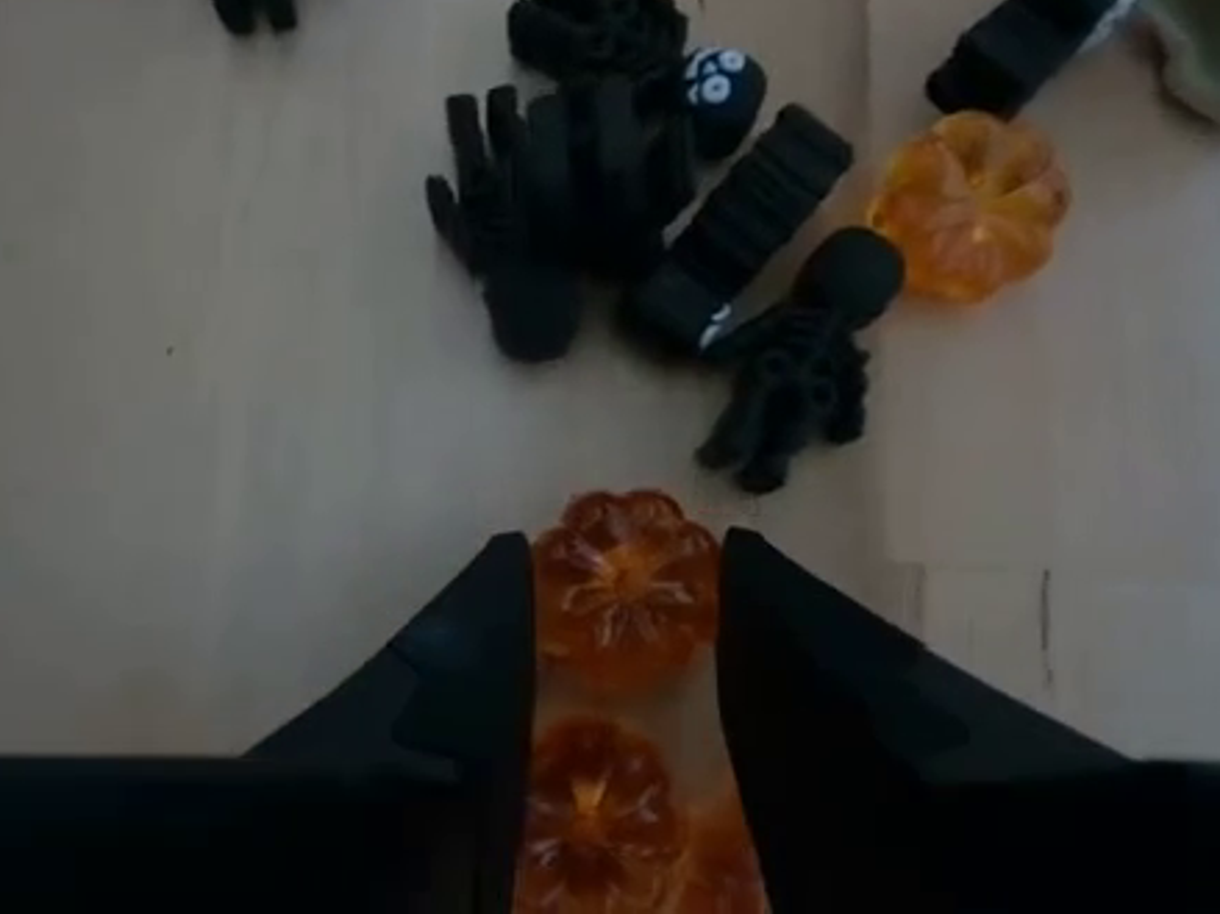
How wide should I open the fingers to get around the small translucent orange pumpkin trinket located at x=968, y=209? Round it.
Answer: 2 centimeters.
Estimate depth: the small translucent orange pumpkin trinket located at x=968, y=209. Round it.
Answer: 11 centimeters.
